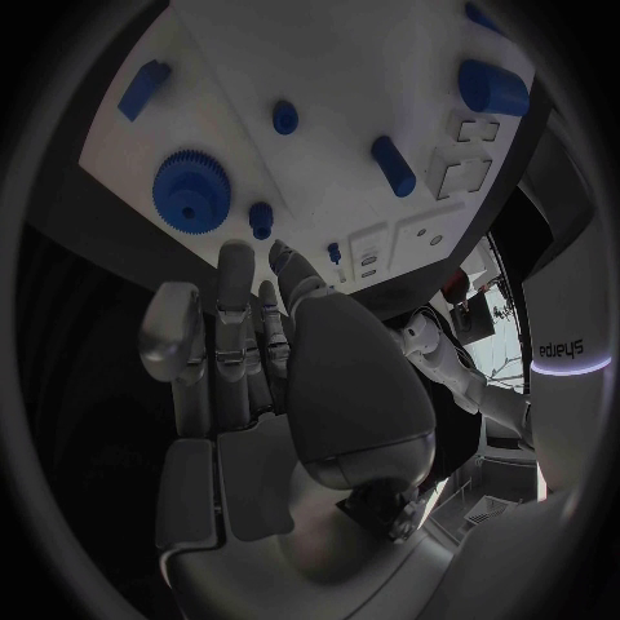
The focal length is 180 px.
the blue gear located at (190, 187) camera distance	88 millimetres
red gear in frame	Nope
